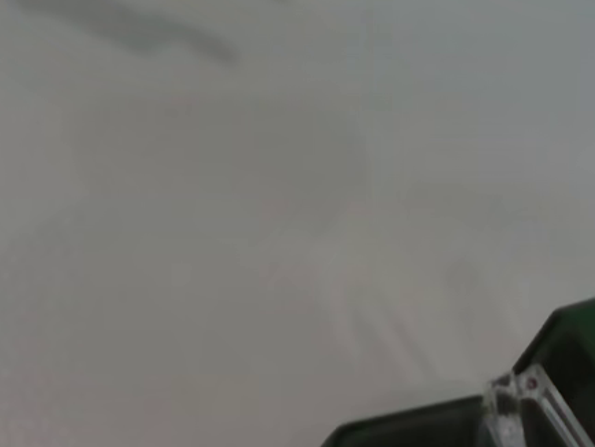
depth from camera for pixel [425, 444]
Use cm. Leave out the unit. 24.3
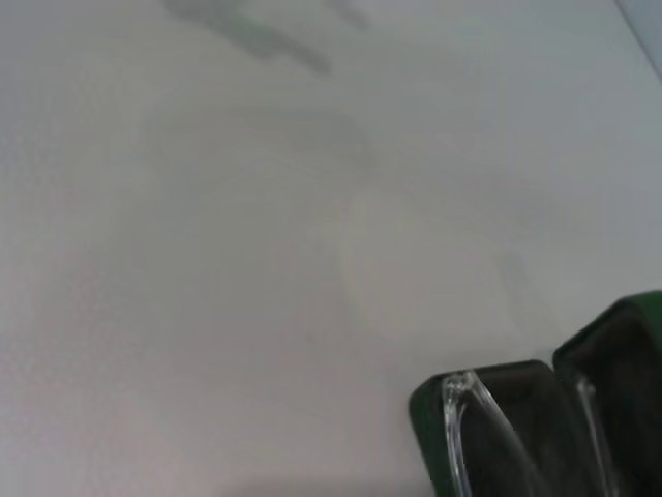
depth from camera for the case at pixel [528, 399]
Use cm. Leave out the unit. 23.4
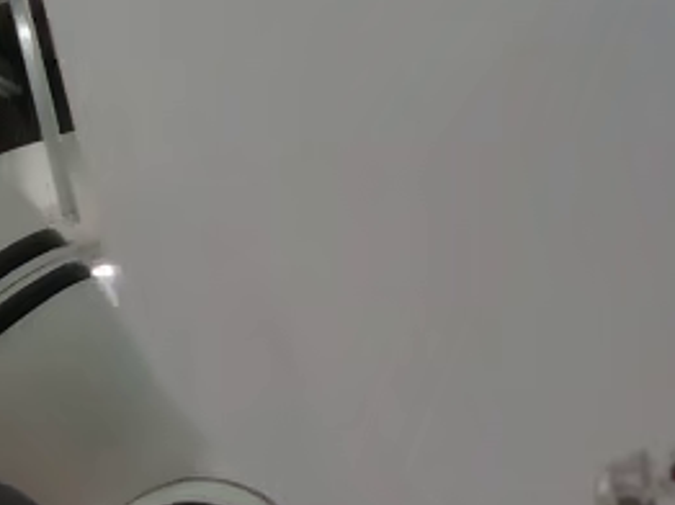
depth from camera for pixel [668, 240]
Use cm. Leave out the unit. 72.9
